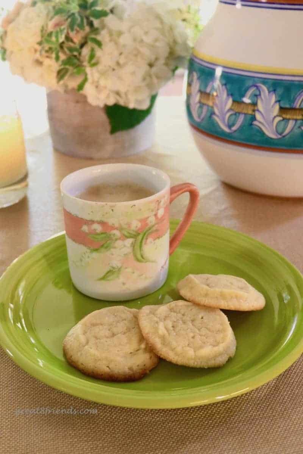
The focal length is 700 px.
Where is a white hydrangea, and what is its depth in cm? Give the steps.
Pixel: (136, 56)
Endpoints: (95, 104), (171, 16)
Apparent span = sqrt((171 - 95)**2 + (104 - 16)**2) = 116 px
Actual span ~ 12.3 cm
Distance = focal length * actual span / apparent span = 700 * 12.3 / 116 = 74.2 cm
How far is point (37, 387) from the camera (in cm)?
47.2
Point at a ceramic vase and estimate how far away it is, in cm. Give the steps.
Pixel: (93, 129)
Endpoints: (48, 115), (149, 146)
Apparent span = sqrt((149 - 48)**2 + (146 - 115)**2) = 106 px
Actual span ~ 12.2 cm
Distance = focal length * actual span / apparent span = 700 * 12.2 / 106 = 80.6 cm
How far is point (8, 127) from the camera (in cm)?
69.6
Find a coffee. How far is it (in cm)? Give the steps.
Pixel: (116, 193)
Endpoints: (77, 195), (155, 192)
Apparent span = sqrt((155 - 77)**2 + (195 - 192)**2) = 78 px
Actual span ~ 6.3 cm
Distance = focal length * actual span / apparent span = 700 * 6.3 / 78 = 56.5 cm
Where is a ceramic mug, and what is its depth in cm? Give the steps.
Pixel: (122, 232)
Endpoints: (99, 299), (142, 165)
Apparent span = sqrt((142 - 99)**2 + (299 - 165)**2) = 141 px
Actual span ~ 10.6 cm
Distance = focal length * actual span / apparent span = 700 * 10.6 / 141 = 52.6 cm
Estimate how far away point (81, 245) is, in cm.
52.3
